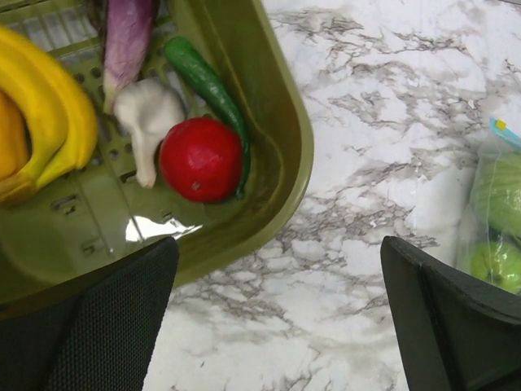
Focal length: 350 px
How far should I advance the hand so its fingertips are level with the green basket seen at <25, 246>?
9.0 cm
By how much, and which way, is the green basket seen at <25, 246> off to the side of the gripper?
left by 23.6 cm
